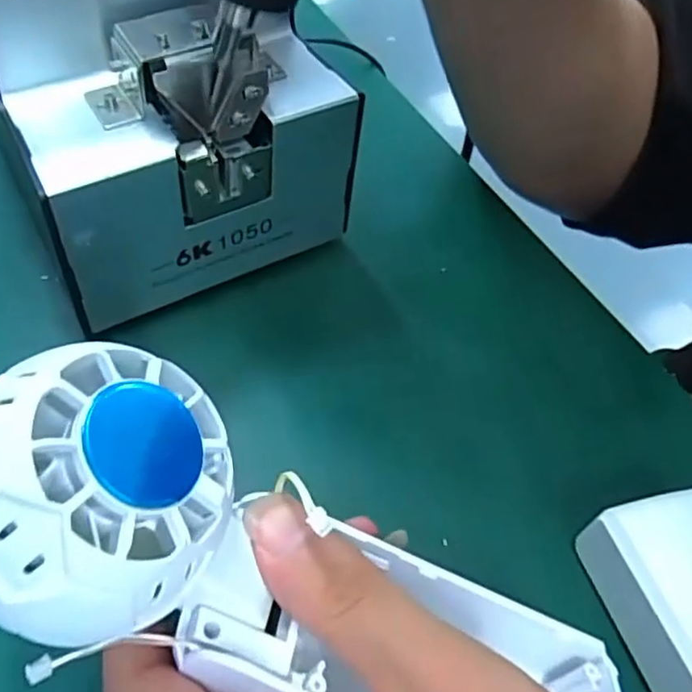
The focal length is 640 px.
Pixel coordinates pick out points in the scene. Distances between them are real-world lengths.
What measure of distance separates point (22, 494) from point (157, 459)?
0.027 metres

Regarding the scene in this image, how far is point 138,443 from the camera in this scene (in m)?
0.133

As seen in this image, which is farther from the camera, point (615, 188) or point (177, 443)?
point (615, 188)

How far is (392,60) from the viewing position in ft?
1.308

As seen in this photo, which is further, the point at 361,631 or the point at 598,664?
the point at 598,664

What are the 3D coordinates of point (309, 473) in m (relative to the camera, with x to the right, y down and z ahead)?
(-0.015, 0.048, 0.251)

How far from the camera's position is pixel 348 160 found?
0.261 m

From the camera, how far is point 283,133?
0.746 feet

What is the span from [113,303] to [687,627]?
212 millimetres

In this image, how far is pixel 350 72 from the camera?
1.291 ft

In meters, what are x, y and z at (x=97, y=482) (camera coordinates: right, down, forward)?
(-0.048, 0.026, 0.123)

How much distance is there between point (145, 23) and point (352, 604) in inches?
7.70

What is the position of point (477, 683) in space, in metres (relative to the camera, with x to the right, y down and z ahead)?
(0.025, 0.067, 0.141)

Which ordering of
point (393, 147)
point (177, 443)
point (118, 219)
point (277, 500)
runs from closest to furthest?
point (177, 443), point (277, 500), point (118, 219), point (393, 147)

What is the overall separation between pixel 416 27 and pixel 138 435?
1.117 feet

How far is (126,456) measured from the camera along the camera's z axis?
130 mm

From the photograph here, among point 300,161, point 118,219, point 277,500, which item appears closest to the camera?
point 277,500

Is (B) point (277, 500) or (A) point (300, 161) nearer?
(B) point (277, 500)

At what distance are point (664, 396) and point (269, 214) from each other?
0.173m

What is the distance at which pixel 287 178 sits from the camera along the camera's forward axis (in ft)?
0.819

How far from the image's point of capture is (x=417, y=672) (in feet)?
0.459

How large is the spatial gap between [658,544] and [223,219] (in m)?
0.180

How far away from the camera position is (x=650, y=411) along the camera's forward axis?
0.884 feet
